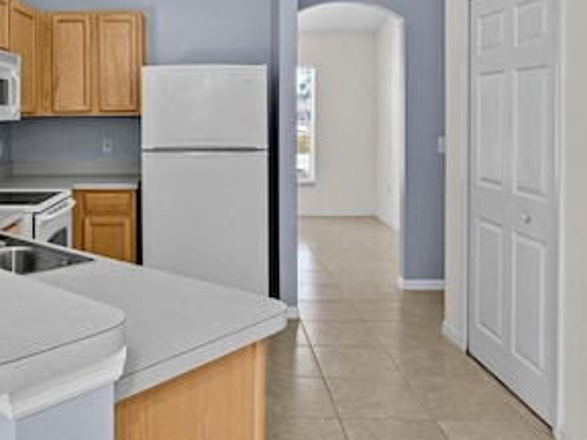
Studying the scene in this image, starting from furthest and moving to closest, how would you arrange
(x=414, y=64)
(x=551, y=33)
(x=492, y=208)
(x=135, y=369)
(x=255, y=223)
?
(x=414, y=64) → (x=255, y=223) → (x=492, y=208) → (x=551, y=33) → (x=135, y=369)

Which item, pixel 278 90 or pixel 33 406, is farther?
pixel 278 90

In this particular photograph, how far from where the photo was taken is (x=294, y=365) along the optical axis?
3.40 m

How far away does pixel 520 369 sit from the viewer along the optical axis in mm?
3037

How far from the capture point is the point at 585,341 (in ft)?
8.29

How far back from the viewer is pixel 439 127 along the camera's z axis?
492cm

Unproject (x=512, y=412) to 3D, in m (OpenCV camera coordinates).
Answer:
(0.92, 0.80, 2.97)

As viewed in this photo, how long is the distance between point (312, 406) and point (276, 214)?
1.68m

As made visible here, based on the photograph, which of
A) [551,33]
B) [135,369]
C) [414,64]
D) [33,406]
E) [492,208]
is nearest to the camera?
[33,406]

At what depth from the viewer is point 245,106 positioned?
3884mm

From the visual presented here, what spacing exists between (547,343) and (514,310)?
0.28 meters

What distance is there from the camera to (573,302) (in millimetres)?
2586

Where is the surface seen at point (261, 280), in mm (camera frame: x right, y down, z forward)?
(-229, 366, 4062)

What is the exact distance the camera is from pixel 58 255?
1783mm

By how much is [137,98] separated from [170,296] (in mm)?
3235

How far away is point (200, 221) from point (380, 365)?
137cm

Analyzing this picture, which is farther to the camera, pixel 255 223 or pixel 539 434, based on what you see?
pixel 255 223

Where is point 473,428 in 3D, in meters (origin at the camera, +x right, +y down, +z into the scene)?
(0.72, 0.84, 2.83)

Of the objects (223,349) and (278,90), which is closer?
(223,349)

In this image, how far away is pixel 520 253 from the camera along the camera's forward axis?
117 inches

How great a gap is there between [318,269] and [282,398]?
8.53 feet

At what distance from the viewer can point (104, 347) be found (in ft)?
2.72

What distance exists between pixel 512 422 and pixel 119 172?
10.2 feet
